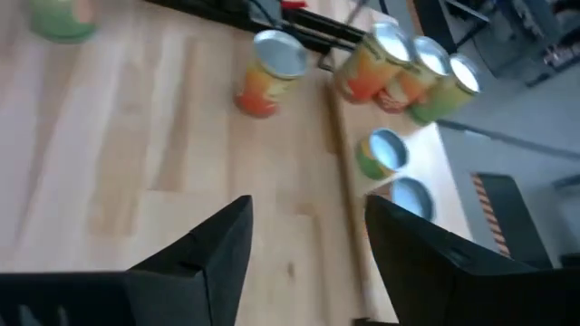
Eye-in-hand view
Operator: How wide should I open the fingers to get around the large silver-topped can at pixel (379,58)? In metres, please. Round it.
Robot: 0.06
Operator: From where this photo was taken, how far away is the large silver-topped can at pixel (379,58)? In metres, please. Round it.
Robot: 0.37
